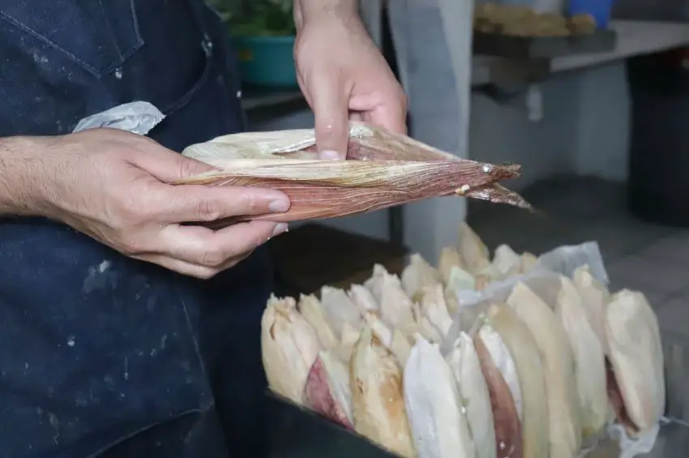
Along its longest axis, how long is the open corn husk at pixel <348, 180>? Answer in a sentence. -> A ruler laid along the open corn husk at pixel <348, 180> would read about 0.195m.
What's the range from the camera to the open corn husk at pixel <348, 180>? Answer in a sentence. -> From the lens, the open corn husk at pixel <348, 180> is about 0.634m away.
